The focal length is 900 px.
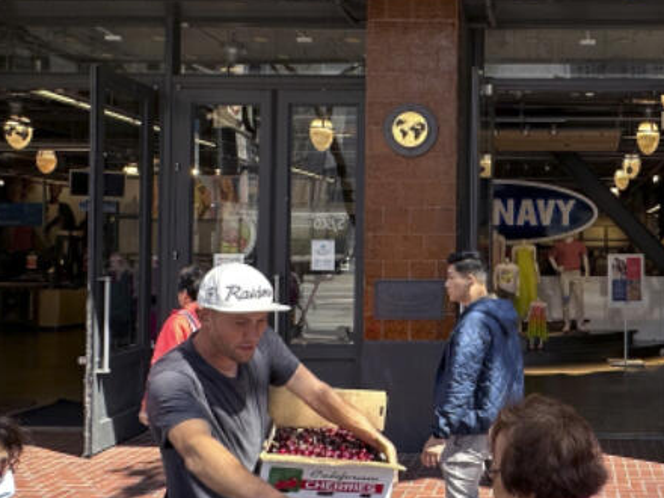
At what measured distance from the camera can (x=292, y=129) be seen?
30.5 ft

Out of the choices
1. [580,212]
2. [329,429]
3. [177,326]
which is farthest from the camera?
[580,212]

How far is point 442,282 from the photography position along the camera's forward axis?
27.2ft

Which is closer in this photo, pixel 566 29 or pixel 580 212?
pixel 566 29

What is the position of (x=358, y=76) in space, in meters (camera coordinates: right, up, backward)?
(0.30, 1.69, -9.02)

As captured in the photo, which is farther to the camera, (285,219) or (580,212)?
(580,212)

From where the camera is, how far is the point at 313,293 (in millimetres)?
9092

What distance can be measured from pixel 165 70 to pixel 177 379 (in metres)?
6.96

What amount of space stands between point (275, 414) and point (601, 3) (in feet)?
19.1

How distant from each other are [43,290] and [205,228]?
11205 mm

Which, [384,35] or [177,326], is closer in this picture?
[177,326]

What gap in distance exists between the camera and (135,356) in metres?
9.66

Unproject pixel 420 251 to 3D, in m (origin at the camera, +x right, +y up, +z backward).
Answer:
(0.84, -0.02, -8.41)

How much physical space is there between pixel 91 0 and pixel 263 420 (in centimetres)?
726

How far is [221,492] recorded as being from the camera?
2906 millimetres

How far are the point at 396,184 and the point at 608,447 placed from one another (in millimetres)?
3138

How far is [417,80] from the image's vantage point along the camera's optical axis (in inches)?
332

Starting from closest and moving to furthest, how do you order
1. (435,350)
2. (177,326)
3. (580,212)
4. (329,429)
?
(329,429)
(177,326)
(435,350)
(580,212)

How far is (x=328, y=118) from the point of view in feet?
30.1

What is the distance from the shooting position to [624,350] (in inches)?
579

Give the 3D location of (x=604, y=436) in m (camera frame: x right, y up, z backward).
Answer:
(2.59, -1.81, -8.36)

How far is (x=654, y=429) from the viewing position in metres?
8.65

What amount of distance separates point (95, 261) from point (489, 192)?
3603mm
